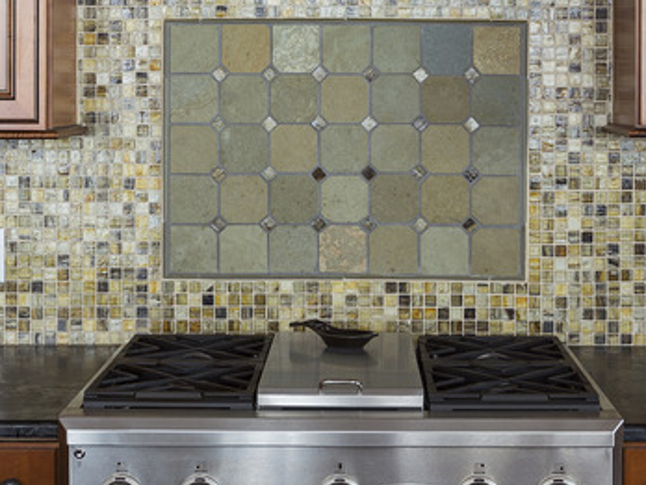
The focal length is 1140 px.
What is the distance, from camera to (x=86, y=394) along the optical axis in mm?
2099

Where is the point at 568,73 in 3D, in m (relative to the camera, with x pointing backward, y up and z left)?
(-2.63, 0.39, -0.57)

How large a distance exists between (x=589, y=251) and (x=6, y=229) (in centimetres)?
137

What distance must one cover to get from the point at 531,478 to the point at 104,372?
2.82 ft

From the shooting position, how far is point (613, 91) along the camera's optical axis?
2571 mm

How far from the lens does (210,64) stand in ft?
8.72

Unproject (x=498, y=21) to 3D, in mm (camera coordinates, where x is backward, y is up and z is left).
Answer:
(-2621, 514, -409)

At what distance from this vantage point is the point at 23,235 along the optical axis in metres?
2.68

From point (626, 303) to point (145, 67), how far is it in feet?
4.11

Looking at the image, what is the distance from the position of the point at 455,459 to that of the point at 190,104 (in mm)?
1111

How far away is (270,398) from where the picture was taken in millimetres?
2075

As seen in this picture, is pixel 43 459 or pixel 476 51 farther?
pixel 476 51

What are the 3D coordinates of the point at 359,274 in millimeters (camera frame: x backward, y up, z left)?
(-2698, -74, -86)

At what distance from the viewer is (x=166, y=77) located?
266 cm

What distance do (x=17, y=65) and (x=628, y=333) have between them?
1.50 m

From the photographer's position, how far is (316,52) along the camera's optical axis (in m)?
2.65

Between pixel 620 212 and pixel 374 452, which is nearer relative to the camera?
pixel 374 452

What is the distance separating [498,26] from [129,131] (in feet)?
2.94

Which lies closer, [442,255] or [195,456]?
[195,456]

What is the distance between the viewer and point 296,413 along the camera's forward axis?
2058mm

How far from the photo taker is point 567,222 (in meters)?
2.66
